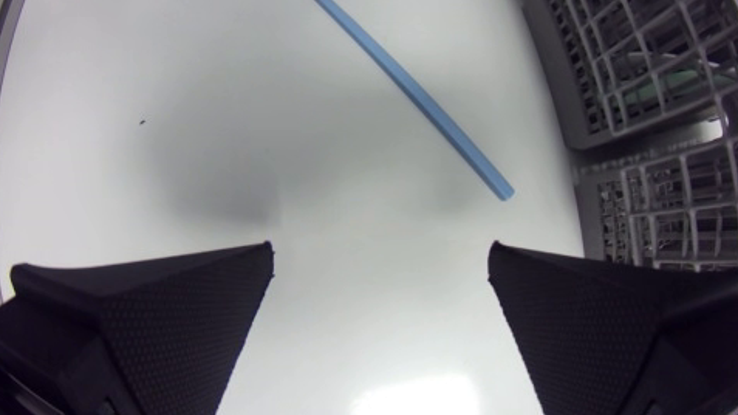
(1) What's the distance to the spot at (593, 237) from the camera position? Tell me briefly.
Solution: Roughly 5.6 inches.
(2) What's the distance to the spot at (101, 47) from the camera position? Tell me briefly.
Solution: Roughly 5.5 inches.
(3) What's the distance to the spot at (333, 386) from the camera position? Tell me briefly.
Solution: Roughly 5.6 inches.
(4) What's the distance to the spot at (443, 353) from the camera position? Tell me briefly.
Solution: Roughly 5.7 inches.
(5) What's the distance to the spot at (684, 180) from the camera position? Tell me briefly.
Solution: Roughly 3.3 inches.
(6) What's the distance to the spot at (653, 205) from the camera position? Tell me briefly.
Solution: Roughly 4.0 inches.
(7) What's the depth of the spot at (608, 28) in this frame? Tell me briefly.
Solution: Around 3.9 inches.
